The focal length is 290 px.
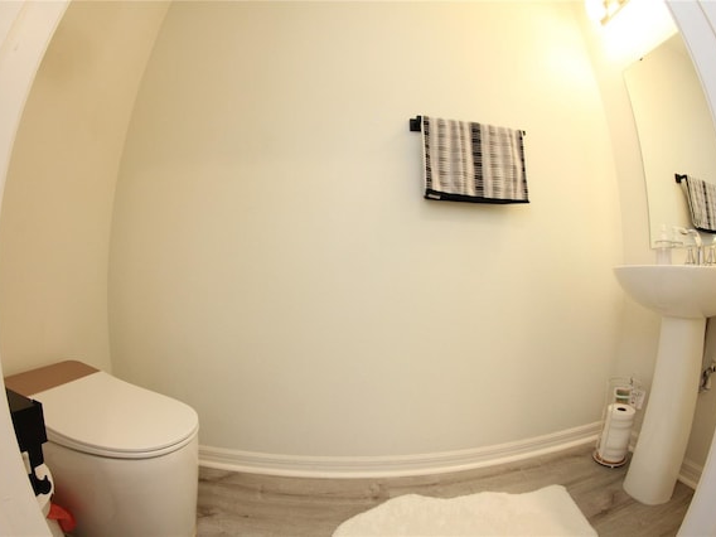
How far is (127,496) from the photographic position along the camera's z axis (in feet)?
2.72

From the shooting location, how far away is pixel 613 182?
60.2 inches

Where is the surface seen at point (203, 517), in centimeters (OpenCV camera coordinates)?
(-56, 92, 109)

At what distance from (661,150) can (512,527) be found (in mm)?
1783

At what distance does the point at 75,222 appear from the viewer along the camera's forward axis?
51.0 inches

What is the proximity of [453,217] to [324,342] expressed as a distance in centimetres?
84

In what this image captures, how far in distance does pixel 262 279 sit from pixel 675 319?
66.9 inches

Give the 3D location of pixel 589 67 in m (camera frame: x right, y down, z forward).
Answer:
(1.27, -1.10, 1.53)

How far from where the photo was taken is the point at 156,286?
4.49 feet

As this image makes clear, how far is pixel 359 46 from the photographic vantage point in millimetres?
1336

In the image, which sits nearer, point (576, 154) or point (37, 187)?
point (37, 187)

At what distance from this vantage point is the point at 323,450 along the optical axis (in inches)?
52.2

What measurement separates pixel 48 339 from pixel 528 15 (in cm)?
265

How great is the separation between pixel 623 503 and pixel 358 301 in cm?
134

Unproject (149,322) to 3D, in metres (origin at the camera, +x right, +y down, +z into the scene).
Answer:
(-0.96, 0.25, 1.39)

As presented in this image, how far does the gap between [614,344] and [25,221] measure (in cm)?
275

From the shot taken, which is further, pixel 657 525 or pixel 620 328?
pixel 620 328

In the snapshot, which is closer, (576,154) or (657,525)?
(657,525)

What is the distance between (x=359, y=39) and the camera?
4.39 ft

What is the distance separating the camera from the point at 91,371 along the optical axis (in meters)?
1.18

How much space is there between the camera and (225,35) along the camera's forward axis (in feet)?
4.44
